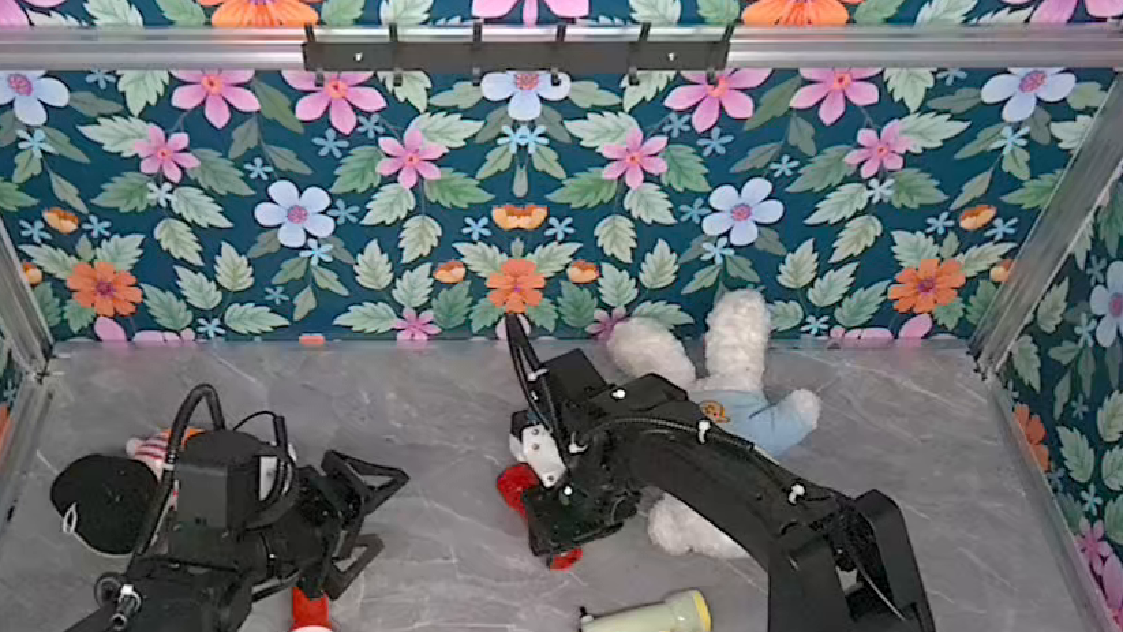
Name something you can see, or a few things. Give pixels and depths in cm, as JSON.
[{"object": "black hook rail", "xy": [395, 58], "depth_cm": 93.9}]
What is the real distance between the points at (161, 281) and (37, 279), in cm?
14.8
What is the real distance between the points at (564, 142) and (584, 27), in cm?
12.8
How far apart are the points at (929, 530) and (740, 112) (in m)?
0.480
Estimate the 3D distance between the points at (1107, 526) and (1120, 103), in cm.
43.3
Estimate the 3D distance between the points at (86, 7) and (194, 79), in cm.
11.3
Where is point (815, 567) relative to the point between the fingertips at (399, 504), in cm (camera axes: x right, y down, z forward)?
28.0, 2.1, -27.4
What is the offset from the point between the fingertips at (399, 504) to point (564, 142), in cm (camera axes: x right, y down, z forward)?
16.4, -37.1, 14.9
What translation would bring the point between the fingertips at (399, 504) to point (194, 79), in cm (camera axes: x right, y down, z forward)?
-20.9, -41.5, 8.9
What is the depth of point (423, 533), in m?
1.056
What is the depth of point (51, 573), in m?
1.032
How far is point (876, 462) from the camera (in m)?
1.147
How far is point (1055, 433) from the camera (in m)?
1.143
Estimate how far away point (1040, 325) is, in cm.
117.7
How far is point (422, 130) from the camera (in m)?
1.036
